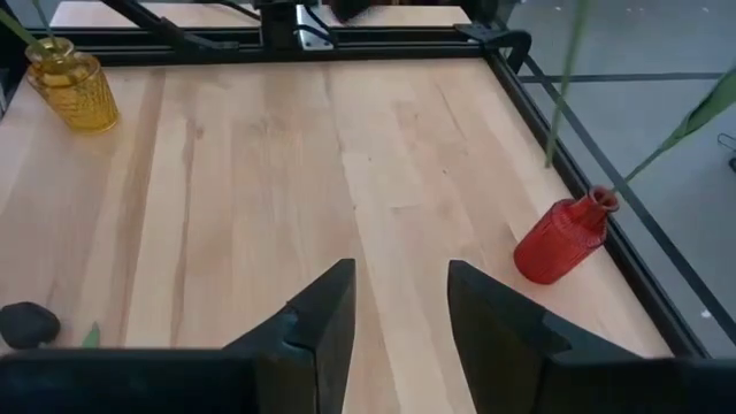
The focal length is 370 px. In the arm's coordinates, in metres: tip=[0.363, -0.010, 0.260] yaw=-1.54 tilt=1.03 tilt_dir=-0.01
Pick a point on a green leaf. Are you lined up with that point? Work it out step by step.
Green leaf: pixel (90, 339)
Spot straight below the gripper: below the picture
Gap right in the picture ≈ -0.250 m
Gap up in the picture ≈ 0.061 m
Picture right, in the arm's axes = (cos(yaw), sin(yaw)) = (cos(-1.54), sin(-1.54)) = (0.031, -1.000)
Picture up, in the arm's axes = (-sin(yaw), cos(yaw)) = (1.000, 0.031)
Move = gap right × picture right + gap up × picture up = -0.250 × (0.031, -1.000) + 0.061 × (1.000, 0.031) = (0.053, 0.252) m
New position = tip + move = (0.363, -0.010) + (0.053, 0.252) = (0.416, 0.242) m
Distance to move = √(0.053² + 0.252²) = 0.258 m
Lined up (within 0.02 m)? 0.258 ≥ 0.02, so no
